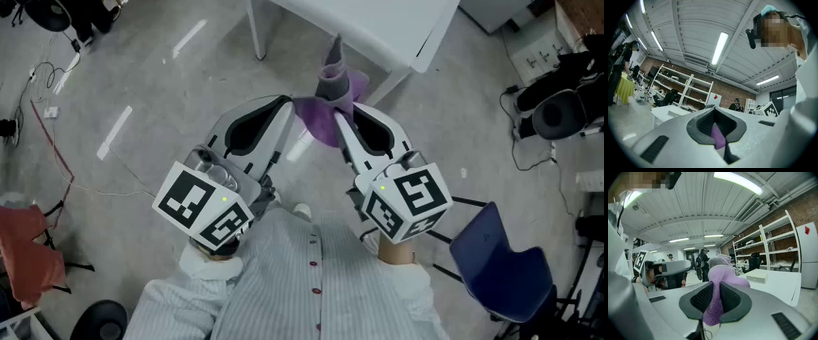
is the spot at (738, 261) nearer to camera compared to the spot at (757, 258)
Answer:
No
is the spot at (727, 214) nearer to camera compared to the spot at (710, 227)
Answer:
Yes
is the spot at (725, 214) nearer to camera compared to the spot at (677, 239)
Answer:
Yes
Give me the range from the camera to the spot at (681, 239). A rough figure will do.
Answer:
3.1 meters
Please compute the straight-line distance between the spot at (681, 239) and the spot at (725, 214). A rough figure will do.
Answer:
2.8 meters
